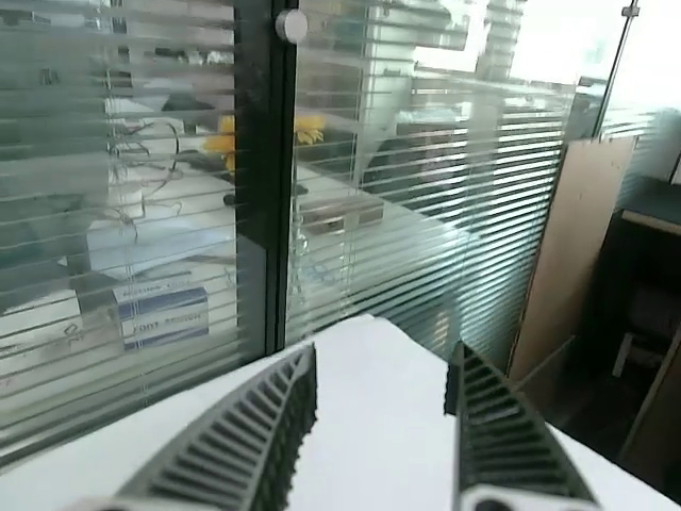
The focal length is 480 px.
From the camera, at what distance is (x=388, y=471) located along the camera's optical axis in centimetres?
51.7

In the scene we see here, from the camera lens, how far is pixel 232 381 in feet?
2.06

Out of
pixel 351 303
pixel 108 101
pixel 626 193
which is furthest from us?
pixel 626 193

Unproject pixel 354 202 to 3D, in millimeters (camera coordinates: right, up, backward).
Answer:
(23, 87, -751)

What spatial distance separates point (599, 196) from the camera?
131.8cm

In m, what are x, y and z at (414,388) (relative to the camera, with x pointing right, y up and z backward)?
(0.099, -0.173, -0.642)

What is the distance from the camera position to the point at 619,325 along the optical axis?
1.86 meters

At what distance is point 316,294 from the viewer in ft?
2.54

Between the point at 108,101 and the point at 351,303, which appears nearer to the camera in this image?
the point at 108,101

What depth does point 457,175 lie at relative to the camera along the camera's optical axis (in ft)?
2.92

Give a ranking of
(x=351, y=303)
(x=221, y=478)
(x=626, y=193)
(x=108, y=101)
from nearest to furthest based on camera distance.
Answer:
1. (x=221, y=478)
2. (x=108, y=101)
3. (x=351, y=303)
4. (x=626, y=193)

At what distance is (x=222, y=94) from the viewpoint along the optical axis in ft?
1.78

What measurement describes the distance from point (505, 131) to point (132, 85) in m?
0.70

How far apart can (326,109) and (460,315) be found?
0.64m

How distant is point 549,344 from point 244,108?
1.29 meters

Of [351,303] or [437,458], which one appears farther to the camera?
[351,303]

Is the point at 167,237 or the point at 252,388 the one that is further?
the point at 167,237

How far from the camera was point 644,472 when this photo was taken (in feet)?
4.08

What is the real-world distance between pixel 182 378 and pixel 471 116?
0.64 meters

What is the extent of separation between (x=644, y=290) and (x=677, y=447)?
2.430 ft

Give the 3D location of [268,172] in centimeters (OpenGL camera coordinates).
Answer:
(-9.1, 10.8, -60.8)

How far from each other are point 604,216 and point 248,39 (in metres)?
1.24

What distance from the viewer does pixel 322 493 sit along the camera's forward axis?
48.6 centimetres
